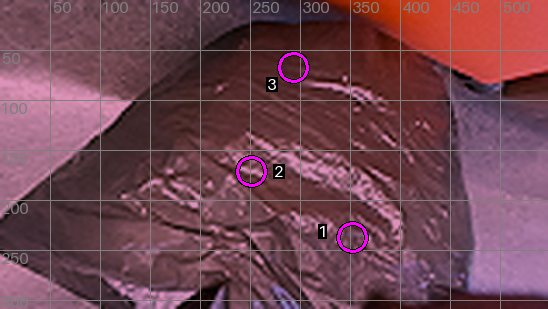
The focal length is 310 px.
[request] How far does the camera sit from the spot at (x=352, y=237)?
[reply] 16.0 centimetres
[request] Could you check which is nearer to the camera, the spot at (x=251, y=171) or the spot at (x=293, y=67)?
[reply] the spot at (x=251, y=171)
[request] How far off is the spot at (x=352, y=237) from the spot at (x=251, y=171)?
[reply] 6.2 centimetres
